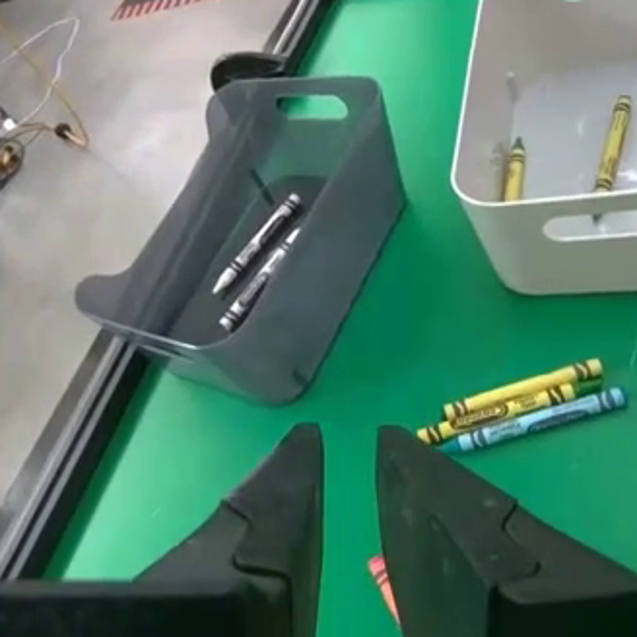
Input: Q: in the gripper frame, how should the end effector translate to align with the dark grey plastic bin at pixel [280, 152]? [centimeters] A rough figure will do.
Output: 2 cm to the left and 3 cm up.
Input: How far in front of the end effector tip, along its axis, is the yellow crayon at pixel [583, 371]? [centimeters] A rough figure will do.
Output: Looks like 18 cm.
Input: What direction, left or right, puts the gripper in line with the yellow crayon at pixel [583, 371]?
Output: It's right for the yellow crayon at pixel [583, 371].
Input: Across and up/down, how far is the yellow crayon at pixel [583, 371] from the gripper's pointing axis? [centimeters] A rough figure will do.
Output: Shift 13 cm to the right and 6 cm down.
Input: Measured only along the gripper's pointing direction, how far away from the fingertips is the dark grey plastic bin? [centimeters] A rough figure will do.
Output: I'd say 38 cm.
